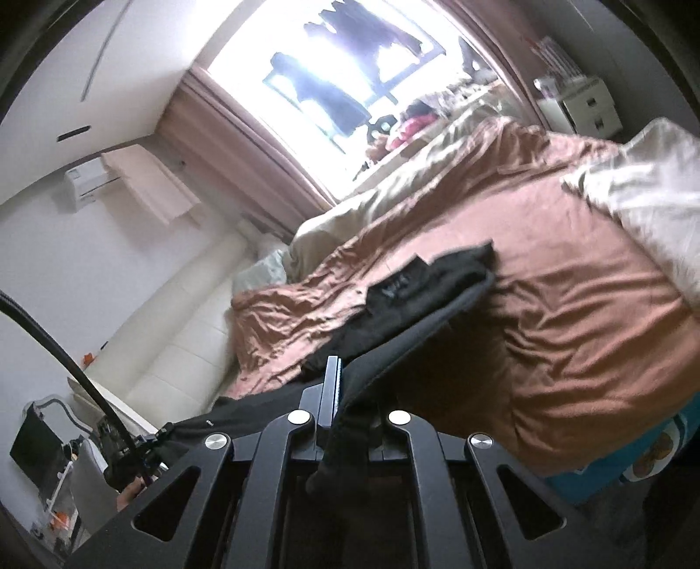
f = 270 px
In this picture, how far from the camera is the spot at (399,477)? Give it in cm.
7.4

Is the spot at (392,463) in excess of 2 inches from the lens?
Yes.

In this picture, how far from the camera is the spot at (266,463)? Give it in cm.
6.4

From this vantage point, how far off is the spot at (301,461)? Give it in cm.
7.3

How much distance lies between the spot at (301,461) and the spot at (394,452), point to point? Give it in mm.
29

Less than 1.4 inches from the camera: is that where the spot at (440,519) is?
No.

